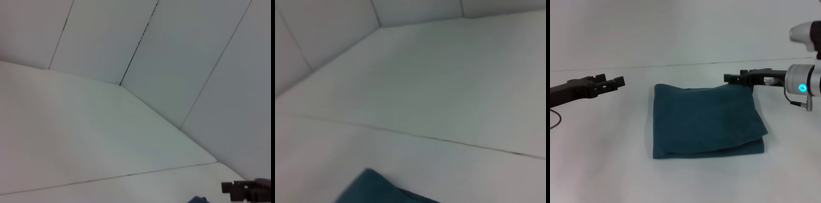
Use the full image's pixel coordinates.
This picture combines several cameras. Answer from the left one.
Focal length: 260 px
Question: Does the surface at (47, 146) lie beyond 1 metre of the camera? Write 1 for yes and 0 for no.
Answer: 0

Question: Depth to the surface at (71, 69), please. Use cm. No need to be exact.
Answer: That's 104 centimetres.

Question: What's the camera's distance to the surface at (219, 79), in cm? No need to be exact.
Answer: 96 centimetres or so.

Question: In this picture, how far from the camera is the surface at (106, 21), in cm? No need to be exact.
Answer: 103 centimetres, roughly.

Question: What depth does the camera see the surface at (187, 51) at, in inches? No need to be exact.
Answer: 41 inches or so.

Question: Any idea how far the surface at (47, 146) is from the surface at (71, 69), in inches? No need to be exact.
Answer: It's about 23 inches.

